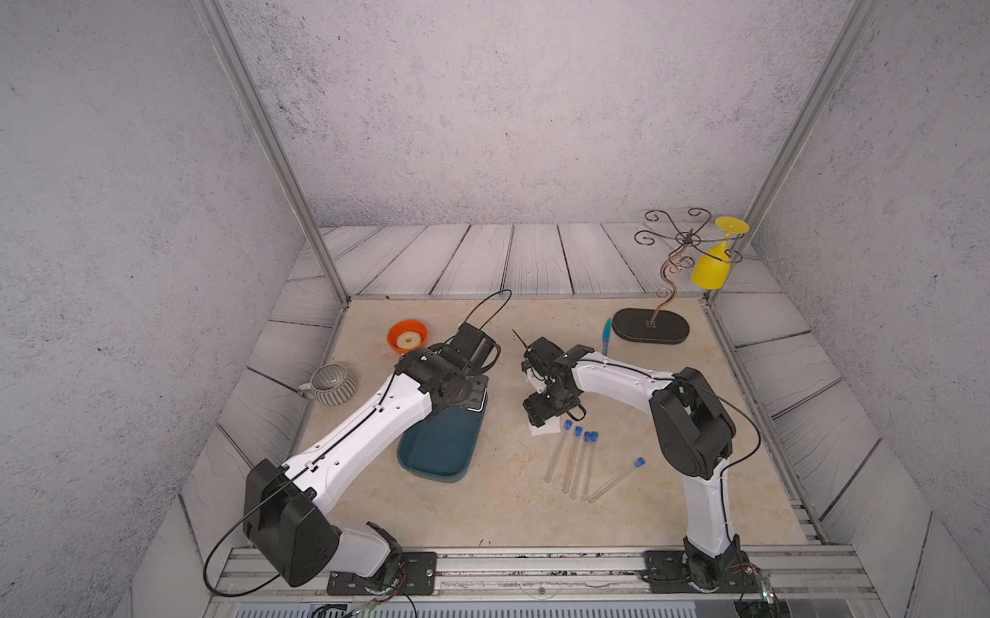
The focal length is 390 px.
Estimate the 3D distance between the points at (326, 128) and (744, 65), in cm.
90.4
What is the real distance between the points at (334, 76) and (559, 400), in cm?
82.1
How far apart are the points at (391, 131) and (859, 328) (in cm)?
105.7
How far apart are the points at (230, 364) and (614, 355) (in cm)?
90.2
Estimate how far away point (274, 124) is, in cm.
87.4
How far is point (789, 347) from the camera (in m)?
0.94
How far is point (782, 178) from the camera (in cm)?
94.5
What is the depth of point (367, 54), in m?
0.78
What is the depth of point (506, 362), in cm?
107.9
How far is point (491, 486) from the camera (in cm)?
86.2
